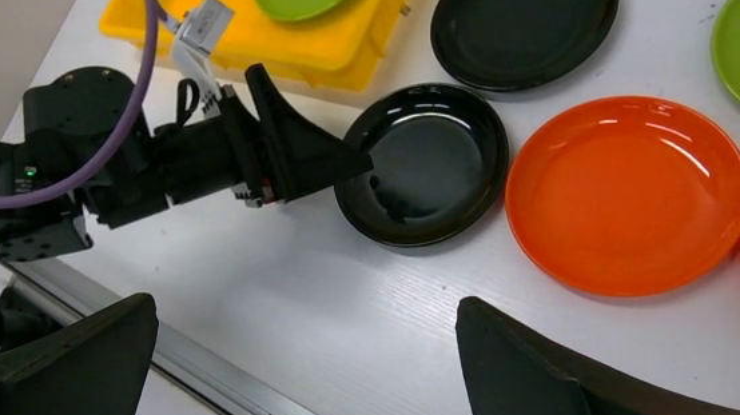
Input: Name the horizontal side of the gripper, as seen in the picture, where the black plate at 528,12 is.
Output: Right.
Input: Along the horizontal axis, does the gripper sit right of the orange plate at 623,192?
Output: No.
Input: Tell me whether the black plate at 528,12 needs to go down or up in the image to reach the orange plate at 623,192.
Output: Down.
